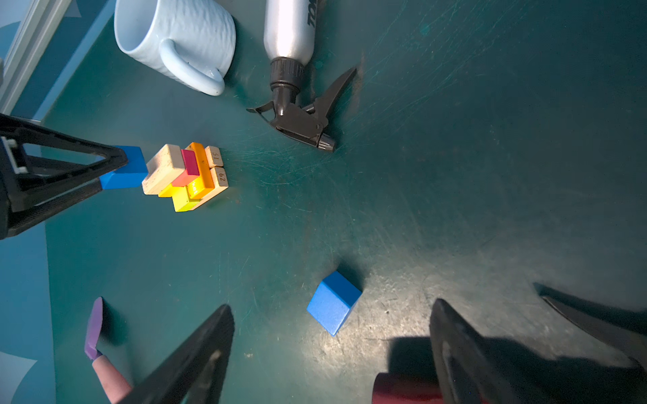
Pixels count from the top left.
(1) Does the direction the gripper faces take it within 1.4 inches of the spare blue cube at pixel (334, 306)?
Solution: no
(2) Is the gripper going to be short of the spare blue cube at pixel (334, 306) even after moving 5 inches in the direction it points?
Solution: no
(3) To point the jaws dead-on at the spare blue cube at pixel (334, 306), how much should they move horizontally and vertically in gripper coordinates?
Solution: right 0.3 inches and down 2.9 inches
